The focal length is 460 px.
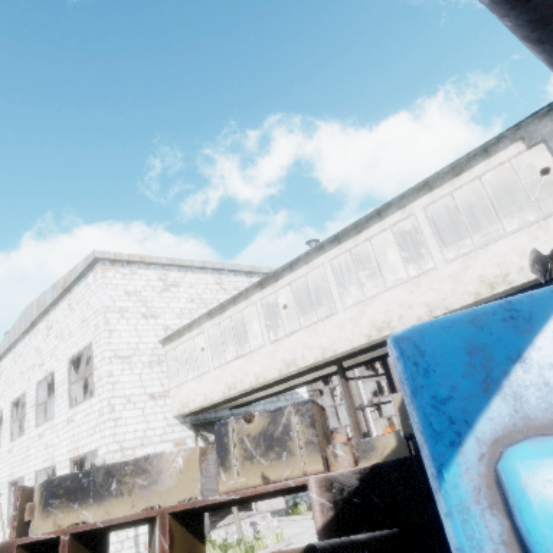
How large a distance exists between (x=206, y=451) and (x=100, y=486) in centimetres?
152

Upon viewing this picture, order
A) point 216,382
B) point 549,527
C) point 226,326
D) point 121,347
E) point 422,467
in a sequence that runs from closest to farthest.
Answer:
point 549,527 → point 422,467 → point 216,382 → point 121,347 → point 226,326

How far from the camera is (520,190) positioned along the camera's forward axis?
13.0 m

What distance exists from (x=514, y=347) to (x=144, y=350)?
17.5 meters

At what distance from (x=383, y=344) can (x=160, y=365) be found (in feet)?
34.0

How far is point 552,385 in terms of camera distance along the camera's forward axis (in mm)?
3309

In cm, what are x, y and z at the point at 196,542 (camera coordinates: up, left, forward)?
(-338, 107, 649)

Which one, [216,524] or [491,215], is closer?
[491,215]

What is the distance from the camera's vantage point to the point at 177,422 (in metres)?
19.1

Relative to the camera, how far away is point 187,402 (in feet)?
60.1

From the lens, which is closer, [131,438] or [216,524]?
[131,438]

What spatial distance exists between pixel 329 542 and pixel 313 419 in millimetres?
2213

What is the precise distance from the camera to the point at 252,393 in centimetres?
1707

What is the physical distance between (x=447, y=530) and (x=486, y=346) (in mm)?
1273

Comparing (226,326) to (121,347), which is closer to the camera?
(121,347)

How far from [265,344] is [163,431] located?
642 centimetres

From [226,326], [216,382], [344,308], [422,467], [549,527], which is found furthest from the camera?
[226,326]

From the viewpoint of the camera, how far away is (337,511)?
551 cm

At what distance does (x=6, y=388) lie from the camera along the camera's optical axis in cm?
2791

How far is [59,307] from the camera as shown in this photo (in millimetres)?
22389

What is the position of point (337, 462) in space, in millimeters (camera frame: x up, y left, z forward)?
(-2133, -694, 5798)

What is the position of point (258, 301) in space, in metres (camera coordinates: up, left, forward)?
(-0.74, 0.65, 15.62)

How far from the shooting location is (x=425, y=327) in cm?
376
